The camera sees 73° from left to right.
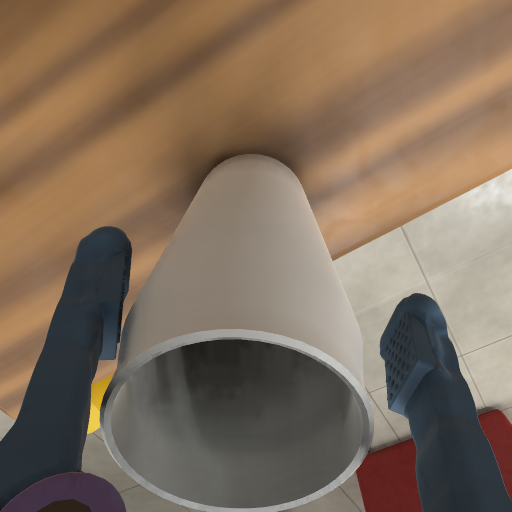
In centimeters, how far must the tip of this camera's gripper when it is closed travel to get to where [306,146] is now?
11.4

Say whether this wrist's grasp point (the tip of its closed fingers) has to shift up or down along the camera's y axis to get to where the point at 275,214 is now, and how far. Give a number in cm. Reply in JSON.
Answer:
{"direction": "up", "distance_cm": 2.8}

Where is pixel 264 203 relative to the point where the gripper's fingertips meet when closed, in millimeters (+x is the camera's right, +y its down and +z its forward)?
(0, -33, -7)

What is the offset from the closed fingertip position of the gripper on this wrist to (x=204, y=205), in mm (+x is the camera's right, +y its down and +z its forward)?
(-23, -34, 1)

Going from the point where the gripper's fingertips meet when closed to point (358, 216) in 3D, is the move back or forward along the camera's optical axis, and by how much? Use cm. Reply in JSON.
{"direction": "forward", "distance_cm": 9.6}

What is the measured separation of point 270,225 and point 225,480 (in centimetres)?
7.7

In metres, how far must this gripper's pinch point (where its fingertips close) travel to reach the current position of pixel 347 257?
1.103

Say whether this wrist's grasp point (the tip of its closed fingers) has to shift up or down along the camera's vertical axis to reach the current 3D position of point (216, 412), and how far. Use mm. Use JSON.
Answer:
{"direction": "down", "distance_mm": 43}

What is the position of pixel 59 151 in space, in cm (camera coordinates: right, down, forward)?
(-12.1, -6.5, 21.4)

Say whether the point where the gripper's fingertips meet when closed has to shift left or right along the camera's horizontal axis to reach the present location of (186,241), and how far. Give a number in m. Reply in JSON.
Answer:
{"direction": "left", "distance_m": 0.024}

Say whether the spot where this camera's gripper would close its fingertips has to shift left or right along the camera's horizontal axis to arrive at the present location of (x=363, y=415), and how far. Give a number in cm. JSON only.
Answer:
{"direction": "right", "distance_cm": 2.1}

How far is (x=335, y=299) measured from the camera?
0.295 feet

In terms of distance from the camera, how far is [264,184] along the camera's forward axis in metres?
0.152

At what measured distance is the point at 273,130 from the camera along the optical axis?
0.207 meters

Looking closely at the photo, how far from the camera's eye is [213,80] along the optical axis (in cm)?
19.6

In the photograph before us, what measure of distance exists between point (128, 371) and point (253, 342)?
95 millimetres

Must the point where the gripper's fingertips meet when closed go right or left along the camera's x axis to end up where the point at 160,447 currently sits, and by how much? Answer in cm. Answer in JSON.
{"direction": "left", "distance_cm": 3.1}

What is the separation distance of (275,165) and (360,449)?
5.94 inches

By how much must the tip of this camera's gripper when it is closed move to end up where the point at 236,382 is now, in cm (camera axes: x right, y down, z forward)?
(-1.1, 3.7, 0.5)

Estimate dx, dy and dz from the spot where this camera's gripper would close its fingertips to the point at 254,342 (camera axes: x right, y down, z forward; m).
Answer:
(-0.004, 0.026, 0.027)
